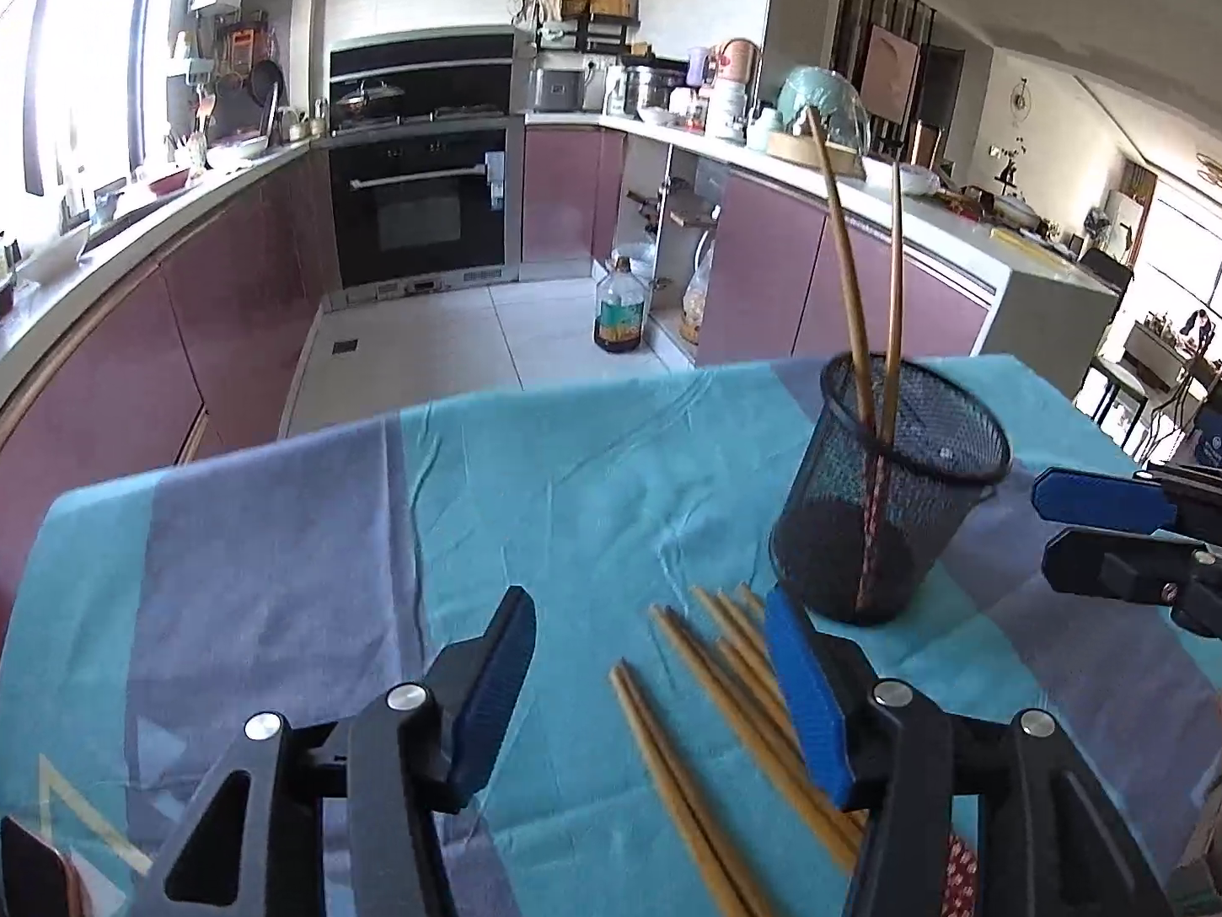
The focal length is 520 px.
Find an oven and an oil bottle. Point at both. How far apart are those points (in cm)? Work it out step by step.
Oven: pixel (425, 215), depth ≈ 189.8 cm
Oil bottle: pixel (620, 316), depth ≈ 177.6 cm
Difference in the image plane ≈ 102.3 cm
Depth difference = 189.8 - 177.6 = 12.2 cm
Distance = √(difference in the image plane² + depth difference²) = √(102.3² + 12.2²) = 103.0 cm
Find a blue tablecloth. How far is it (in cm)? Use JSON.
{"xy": [307, 560], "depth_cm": 21.1}
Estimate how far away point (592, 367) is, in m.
1.787
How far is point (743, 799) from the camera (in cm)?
16.3
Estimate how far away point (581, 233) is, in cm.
226.2
